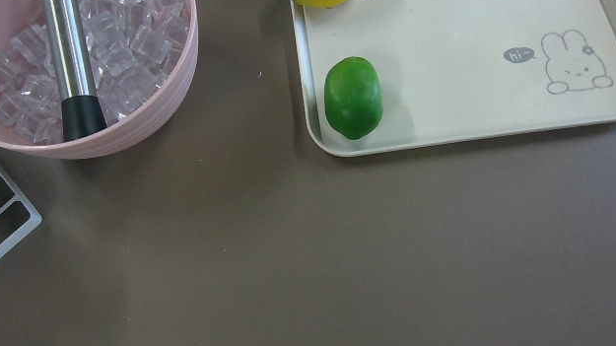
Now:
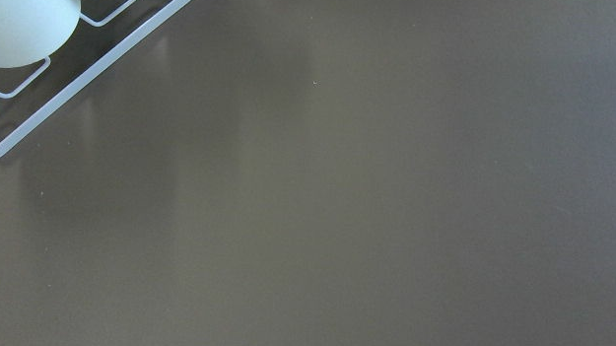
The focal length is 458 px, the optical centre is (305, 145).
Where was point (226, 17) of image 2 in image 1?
[47, 259]
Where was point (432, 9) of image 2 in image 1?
[241, 232]
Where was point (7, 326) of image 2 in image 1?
out of view
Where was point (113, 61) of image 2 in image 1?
out of view
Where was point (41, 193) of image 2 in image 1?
out of view
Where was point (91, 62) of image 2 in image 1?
out of view
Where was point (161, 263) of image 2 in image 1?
out of view
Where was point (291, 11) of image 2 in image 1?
[109, 247]
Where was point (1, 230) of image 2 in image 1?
out of view
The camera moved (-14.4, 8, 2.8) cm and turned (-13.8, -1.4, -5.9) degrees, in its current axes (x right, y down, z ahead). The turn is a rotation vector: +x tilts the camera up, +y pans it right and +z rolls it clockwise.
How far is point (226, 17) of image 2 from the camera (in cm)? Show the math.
In image 1: (47, 259)
Lens distortion: small
With the camera's turn undone = (47, 259) rotated by (13.8, 1.4, 5.9) degrees = (63, 121)
Shift in x = 63 − 226 = -163 px
Pixels from centre = 63 − 305 = -242 px
Depth = (focal length × move right − pixels from centre × move ahead) ÷ shift = (458 × (-14.4) − (-242) × 2.8) ÷ (-163) = (-6595.2 − (-677.6)) ÷ (-163) = -5917.6 ÷ (-163) = 36.3 cm
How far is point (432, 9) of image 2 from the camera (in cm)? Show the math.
In image 1: (241, 232)
Lens distortion: small
With the camera's turn undone = (241, 232) rotated by (13.8, 1.4, 5.9) degrees = (250, 114)
Shift in x = 250 − 432 = -182 px
Pixels from centre = 250 − 305 = -55 px
Depth = (focal length × move right − pixels from centre × move ahead) ÷ shift = (458 × (-14.4) − (-55) × 2.8) ÷ (-182) = (-6595.2 − (-154)) ÷ (-182) = -6441.2 ÷ (-182) = 35.4 cm
